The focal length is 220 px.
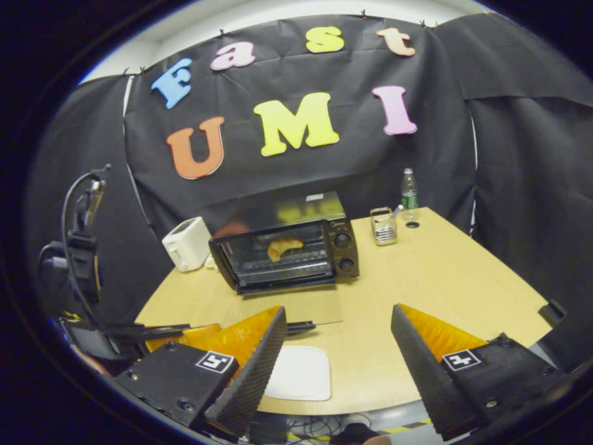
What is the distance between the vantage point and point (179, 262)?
0.699 meters

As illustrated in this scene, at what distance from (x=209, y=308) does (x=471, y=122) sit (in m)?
1.454

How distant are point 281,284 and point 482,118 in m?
1.206

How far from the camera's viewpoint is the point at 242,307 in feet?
1.663

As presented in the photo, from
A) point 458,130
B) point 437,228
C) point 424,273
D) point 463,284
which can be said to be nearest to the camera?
point 463,284

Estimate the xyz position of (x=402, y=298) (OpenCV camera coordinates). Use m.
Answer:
(0.229, 0.194, 0.392)

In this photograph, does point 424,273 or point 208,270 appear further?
point 208,270

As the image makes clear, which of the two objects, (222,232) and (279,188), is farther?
(279,188)

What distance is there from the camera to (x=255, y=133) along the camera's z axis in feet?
2.798

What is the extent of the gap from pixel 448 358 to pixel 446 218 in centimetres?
109.8

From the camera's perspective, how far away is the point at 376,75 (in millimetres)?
697

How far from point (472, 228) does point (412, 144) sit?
66.7cm

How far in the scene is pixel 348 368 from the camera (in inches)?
10.90

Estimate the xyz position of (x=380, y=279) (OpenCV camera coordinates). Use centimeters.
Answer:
(20.8, 16.2, 47.7)

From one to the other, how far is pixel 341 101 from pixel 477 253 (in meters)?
0.859

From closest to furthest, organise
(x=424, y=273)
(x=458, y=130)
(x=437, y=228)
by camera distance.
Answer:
(x=424, y=273)
(x=437, y=228)
(x=458, y=130)

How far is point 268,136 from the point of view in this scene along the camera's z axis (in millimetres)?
855

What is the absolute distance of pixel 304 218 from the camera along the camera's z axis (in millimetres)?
473

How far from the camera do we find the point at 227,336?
102 millimetres

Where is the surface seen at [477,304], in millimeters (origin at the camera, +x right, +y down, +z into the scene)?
(372, 200, 283)

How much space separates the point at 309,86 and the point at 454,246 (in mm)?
933

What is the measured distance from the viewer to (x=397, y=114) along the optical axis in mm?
745
